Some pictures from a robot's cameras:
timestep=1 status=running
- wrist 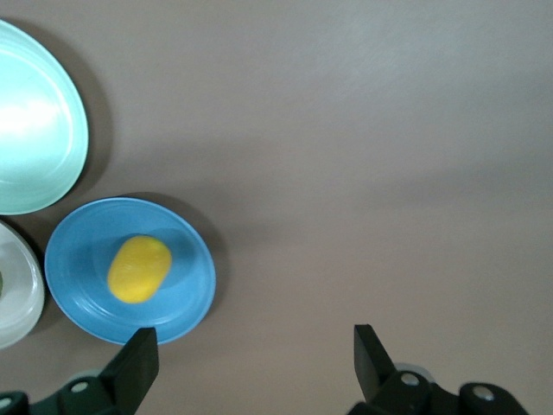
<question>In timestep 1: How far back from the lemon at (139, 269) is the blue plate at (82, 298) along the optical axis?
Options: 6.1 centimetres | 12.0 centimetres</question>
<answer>6.1 centimetres</answer>
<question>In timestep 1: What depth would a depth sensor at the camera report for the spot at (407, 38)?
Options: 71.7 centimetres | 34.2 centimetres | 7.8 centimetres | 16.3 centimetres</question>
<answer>34.2 centimetres</answer>
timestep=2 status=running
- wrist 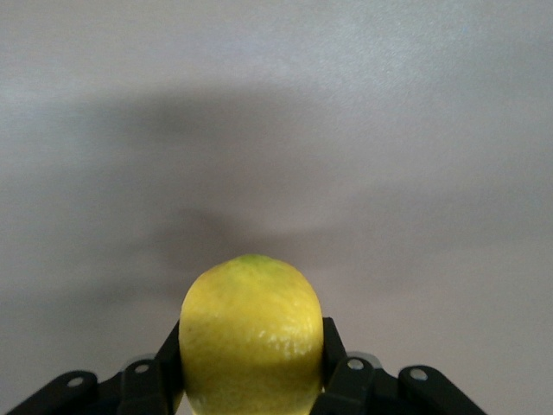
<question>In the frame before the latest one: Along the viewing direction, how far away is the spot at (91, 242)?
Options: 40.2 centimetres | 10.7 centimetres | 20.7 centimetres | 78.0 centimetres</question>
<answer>40.2 centimetres</answer>
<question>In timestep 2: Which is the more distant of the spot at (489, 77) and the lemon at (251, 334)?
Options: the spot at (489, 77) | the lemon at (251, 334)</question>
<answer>the spot at (489, 77)</answer>
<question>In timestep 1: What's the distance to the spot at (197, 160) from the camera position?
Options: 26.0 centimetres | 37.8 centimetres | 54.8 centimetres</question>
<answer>37.8 centimetres</answer>
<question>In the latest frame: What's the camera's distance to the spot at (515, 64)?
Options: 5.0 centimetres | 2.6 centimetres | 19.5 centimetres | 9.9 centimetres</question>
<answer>19.5 centimetres</answer>
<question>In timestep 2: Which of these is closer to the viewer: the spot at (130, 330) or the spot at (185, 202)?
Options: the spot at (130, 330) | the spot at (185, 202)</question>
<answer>the spot at (185, 202)</answer>
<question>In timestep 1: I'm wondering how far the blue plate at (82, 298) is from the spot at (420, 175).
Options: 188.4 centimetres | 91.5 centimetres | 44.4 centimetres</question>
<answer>44.4 centimetres</answer>
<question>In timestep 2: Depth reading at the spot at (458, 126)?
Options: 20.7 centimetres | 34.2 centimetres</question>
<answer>20.7 centimetres</answer>
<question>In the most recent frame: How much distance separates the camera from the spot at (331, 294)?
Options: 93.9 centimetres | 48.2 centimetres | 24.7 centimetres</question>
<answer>24.7 centimetres</answer>
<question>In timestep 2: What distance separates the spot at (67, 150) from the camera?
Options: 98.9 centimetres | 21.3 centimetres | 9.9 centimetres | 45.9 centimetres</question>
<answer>21.3 centimetres</answer>
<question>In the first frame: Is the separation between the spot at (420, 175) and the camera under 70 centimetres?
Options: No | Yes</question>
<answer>Yes</answer>
